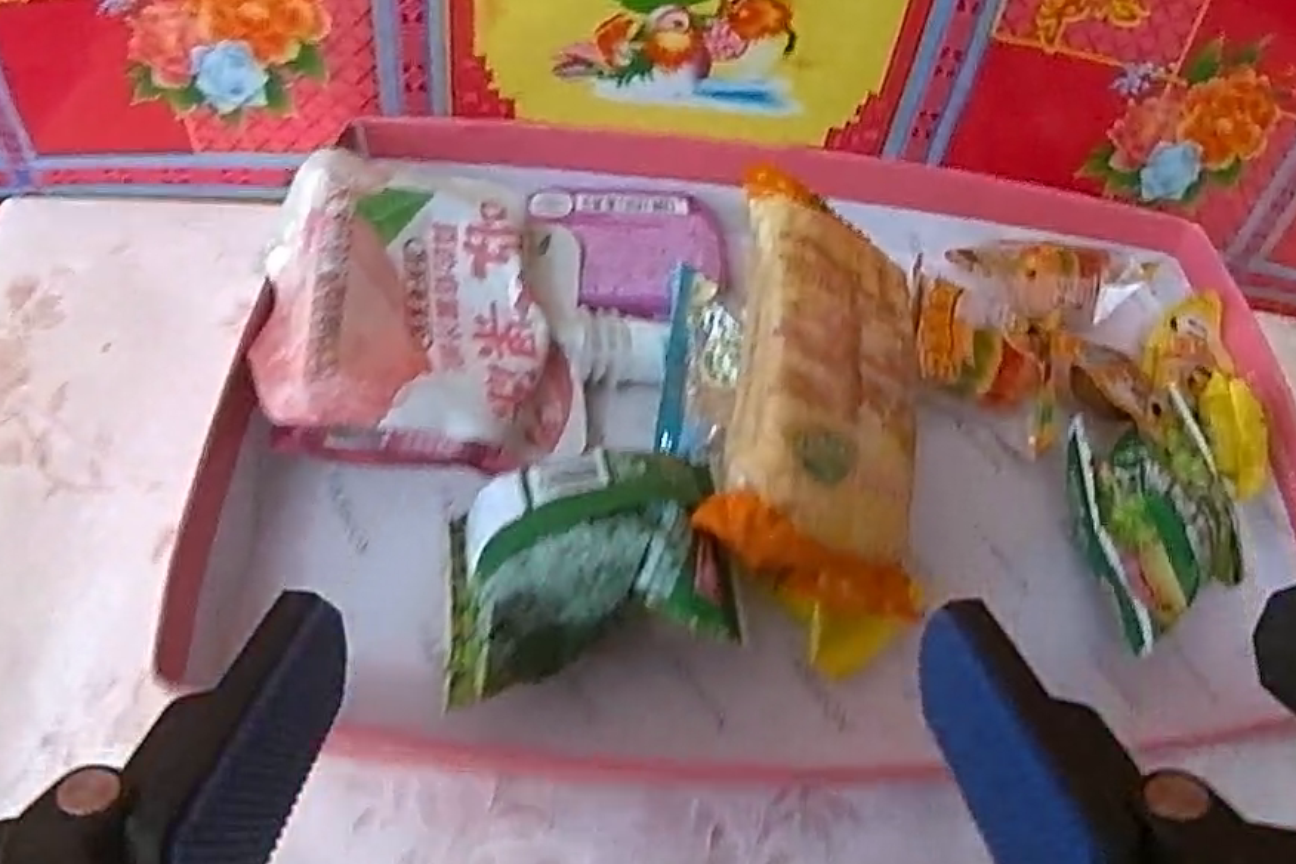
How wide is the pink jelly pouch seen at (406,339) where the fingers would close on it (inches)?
Roughly 2.6 in.
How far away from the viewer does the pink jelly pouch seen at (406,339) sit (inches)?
Roughly 7.6 in.
